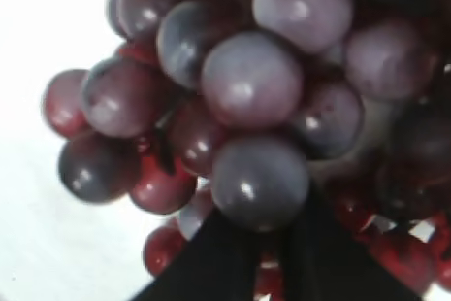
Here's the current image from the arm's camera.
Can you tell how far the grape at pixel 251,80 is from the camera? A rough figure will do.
9 centimeters.
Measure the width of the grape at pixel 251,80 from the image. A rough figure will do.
2 centimeters.
